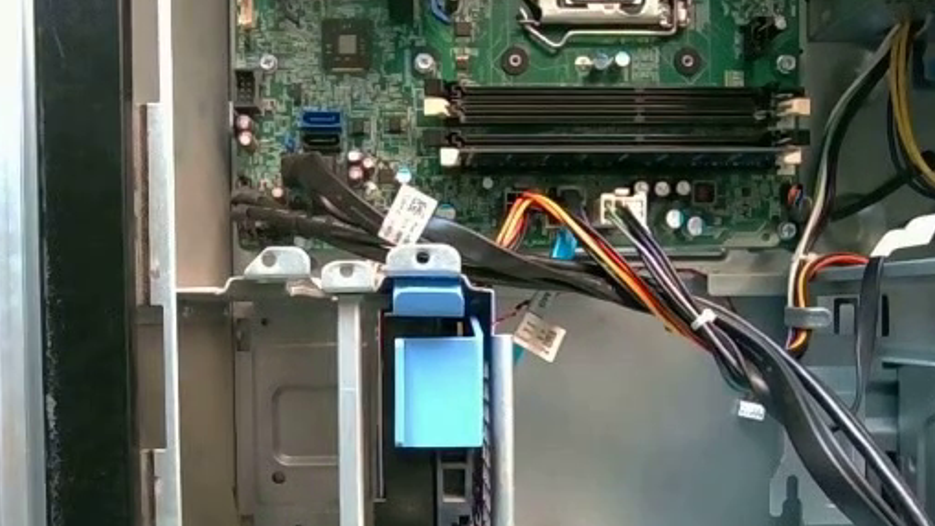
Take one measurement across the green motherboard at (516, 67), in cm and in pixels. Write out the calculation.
True span ≈ 24.1 cm
Endpoints: (236, 67), (798, 67)
Span in the image = 798 − 236 = 562 px
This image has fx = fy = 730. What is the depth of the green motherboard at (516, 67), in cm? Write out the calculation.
Depth = focal length × true span / span in the image = 730 × 24.1 / 562 = 31.3 cm
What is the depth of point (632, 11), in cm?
30.5
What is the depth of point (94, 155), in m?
0.150
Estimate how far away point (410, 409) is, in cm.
17.1
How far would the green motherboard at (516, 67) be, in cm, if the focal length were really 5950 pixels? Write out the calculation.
Depth = focal length × true span / span in the image = 5950 × 24.1 / 562 = 255.2 cm
